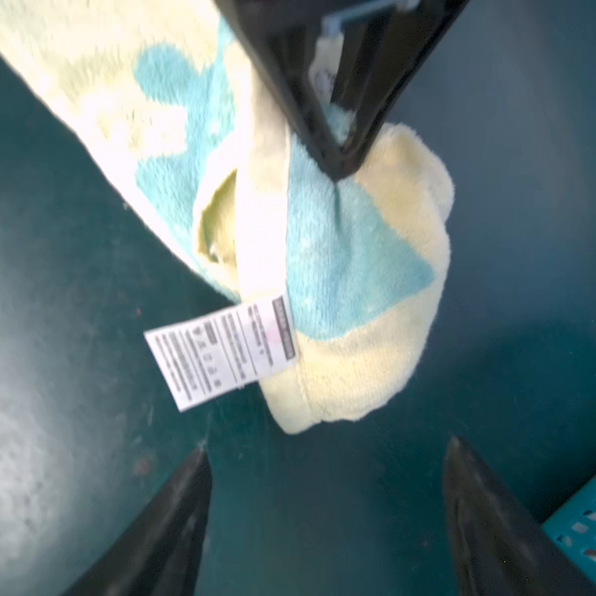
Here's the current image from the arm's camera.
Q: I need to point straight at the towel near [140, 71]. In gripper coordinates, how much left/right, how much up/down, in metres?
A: Left: 0.062 meters, up: 0.096 meters.
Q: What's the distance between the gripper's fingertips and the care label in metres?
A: Roughly 0.052 meters.
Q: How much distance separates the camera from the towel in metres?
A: Roughly 0.124 meters.
